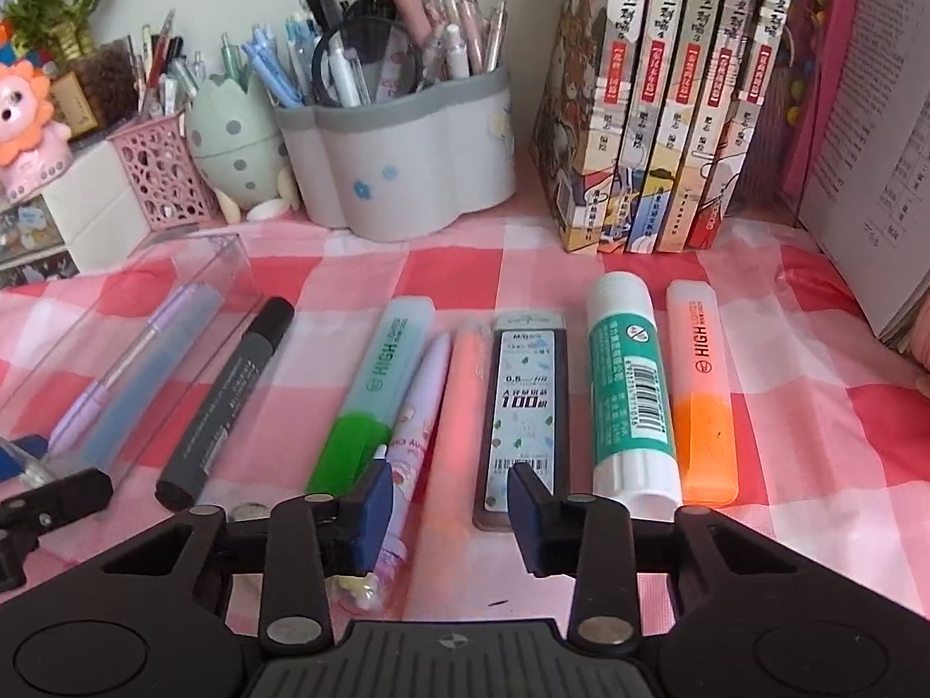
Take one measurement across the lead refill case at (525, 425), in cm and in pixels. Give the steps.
True span ~ 3.2 cm
Edges: (484, 421), (568, 430)
Span in the image = sqrt((568 - 484)**2 + (430 - 421)**2) = 84 px
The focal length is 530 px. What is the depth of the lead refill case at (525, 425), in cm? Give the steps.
Depth = focal length * true span / span in the image = 530 * 3.2 / 84 = 20.2 cm
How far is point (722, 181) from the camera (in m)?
0.241
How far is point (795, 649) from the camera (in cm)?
4.6
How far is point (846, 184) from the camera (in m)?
0.231
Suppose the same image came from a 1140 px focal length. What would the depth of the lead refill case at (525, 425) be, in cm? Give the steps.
Depth = focal length * true span / span in the image = 1140 * 3.2 / 84 = 43.4 cm
